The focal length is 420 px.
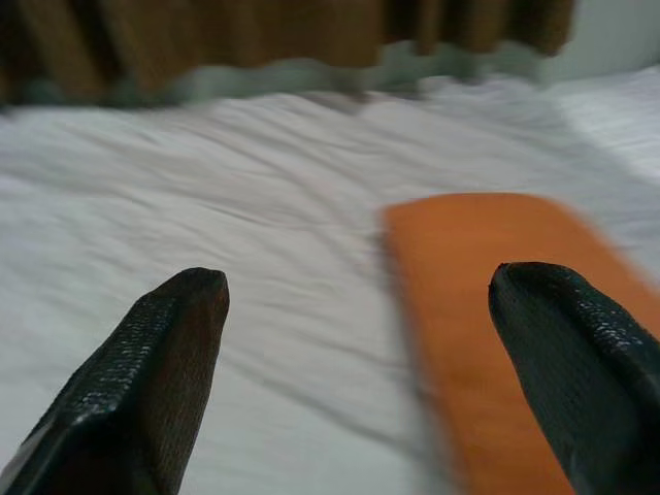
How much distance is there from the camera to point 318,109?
0.849m

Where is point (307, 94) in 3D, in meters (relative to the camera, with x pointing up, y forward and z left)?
(0.323, 0.892, 0.054)

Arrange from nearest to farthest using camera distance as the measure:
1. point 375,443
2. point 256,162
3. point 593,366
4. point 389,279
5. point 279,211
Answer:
point 593,366, point 375,443, point 389,279, point 279,211, point 256,162

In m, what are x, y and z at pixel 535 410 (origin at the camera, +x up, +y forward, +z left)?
(-0.033, 0.082, -0.041)

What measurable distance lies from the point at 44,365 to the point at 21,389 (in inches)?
1.04

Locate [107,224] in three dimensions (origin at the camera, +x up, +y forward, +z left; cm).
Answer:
(2.8, 55.8, 30.3)

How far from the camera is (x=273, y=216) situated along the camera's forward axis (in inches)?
22.76

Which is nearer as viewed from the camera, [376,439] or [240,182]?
[376,439]

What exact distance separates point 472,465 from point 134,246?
1.504ft

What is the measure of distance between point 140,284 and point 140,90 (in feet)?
1.635

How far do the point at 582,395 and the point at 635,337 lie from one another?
0.012 m

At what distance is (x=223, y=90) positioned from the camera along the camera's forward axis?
89.0 centimetres

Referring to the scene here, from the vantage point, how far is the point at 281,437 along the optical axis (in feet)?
1.108

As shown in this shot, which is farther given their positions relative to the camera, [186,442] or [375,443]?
[375,443]

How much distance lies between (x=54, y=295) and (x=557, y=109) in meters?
0.907

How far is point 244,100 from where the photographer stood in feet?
2.872

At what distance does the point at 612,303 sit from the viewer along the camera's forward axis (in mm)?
71

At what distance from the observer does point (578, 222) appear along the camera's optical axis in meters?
0.439

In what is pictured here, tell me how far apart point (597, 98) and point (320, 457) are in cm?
97.1

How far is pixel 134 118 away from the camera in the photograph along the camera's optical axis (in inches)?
31.90

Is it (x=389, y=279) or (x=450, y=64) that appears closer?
(x=389, y=279)

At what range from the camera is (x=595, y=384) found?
0.063 meters

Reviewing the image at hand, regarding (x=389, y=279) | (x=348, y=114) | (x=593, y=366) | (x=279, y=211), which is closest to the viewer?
(x=593, y=366)
